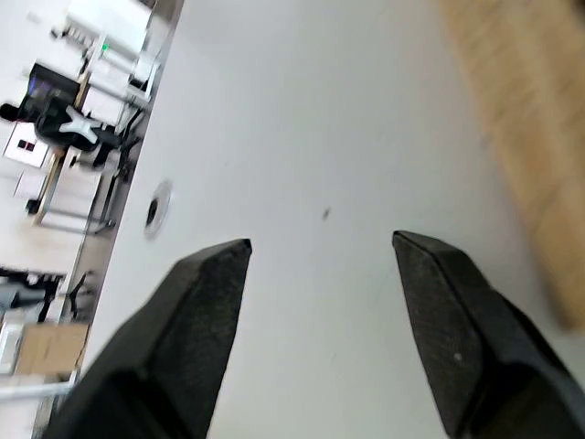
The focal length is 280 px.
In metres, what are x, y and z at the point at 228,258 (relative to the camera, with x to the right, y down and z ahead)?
(-0.024, 0.007, 0.081)

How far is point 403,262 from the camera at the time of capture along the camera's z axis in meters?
0.086

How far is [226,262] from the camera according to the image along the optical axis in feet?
0.261

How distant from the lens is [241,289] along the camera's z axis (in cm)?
9.2

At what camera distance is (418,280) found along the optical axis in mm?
77

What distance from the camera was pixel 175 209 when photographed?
11.87 inches

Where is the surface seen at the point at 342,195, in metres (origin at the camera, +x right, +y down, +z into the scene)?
(0.018, -0.020, 0.142)

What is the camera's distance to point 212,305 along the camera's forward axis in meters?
0.071

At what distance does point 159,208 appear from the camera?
33.3 cm

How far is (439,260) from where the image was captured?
67 mm

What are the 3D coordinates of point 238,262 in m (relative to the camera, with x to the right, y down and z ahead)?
(-0.023, 0.009, 0.089)

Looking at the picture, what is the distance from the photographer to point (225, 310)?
0.078m
